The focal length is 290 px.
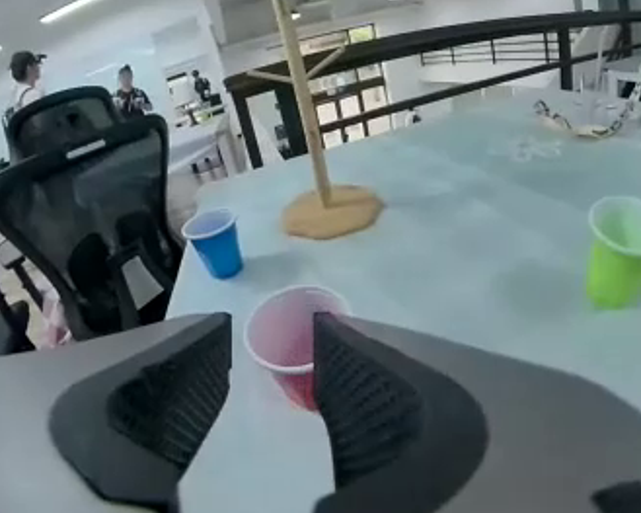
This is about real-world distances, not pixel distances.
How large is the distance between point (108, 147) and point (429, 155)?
753 millimetres

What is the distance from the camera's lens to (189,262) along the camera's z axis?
451 millimetres

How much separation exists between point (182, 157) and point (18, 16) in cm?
474.9

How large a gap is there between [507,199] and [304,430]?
1.316ft

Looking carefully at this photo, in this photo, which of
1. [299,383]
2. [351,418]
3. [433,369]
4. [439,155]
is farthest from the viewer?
[439,155]

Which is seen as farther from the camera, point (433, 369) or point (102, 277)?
point (102, 277)

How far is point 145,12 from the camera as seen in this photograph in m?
3.09

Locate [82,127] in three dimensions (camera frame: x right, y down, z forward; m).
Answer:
(-0.551, -0.269, 0.498)

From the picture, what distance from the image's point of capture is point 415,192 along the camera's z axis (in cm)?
48.8

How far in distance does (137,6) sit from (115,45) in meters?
0.86

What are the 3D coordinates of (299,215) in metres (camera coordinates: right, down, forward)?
(-0.035, -0.067, 0.490)

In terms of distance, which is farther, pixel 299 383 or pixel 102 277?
pixel 102 277

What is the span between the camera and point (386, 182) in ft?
1.78

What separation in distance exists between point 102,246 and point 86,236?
2.33 inches

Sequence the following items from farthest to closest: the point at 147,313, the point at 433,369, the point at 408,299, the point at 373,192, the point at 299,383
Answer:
the point at 147,313 → the point at 373,192 → the point at 408,299 → the point at 299,383 → the point at 433,369

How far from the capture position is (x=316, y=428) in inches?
9.10

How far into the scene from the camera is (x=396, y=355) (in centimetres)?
8.8

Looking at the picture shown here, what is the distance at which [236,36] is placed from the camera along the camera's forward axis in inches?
186.51

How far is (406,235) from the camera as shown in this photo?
40.6 centimetres

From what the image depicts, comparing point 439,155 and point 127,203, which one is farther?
point 127,203

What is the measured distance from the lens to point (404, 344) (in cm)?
9.4

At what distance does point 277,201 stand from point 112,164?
48.3 cm

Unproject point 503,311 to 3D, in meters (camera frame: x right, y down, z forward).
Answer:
(0.175, 0.059, 0.277)
